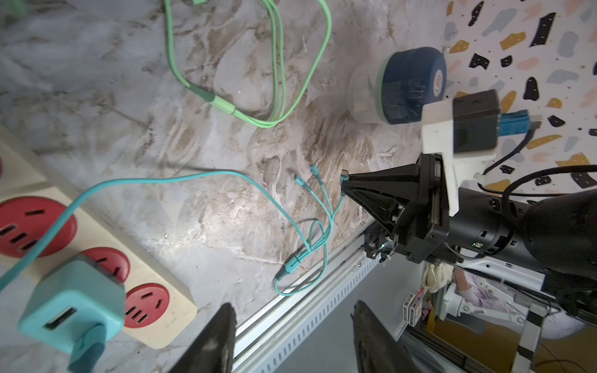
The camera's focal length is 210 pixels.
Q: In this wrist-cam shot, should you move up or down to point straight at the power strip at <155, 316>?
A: down
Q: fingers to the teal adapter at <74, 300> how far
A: 4.6 in
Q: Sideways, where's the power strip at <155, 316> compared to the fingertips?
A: left: 4.7 in
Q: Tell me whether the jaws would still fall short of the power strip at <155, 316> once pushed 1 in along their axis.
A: yep
